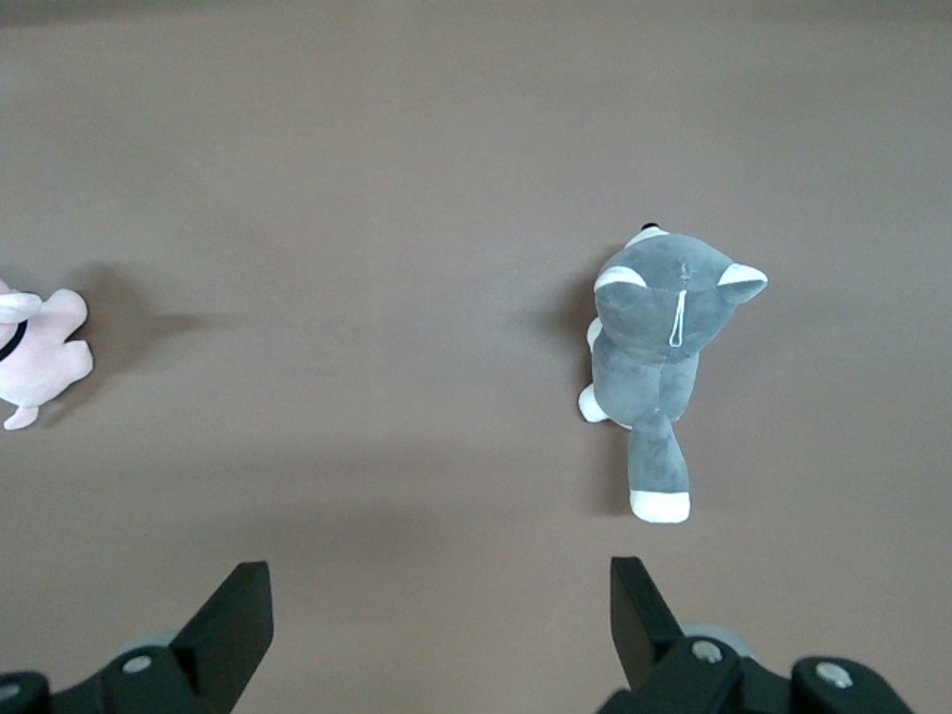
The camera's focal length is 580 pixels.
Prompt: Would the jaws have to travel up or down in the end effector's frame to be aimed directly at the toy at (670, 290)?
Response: Go up.

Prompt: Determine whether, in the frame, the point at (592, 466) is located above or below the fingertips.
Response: In the frame, the point at (592, 466) is above the fingertips.

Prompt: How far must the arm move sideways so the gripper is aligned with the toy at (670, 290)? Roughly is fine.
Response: Approximately 17 cm to the right.

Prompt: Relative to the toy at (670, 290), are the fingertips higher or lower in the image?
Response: The fingertips are lower in the image.

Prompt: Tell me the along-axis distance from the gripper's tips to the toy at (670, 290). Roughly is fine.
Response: 31 cm in the pointing direction.

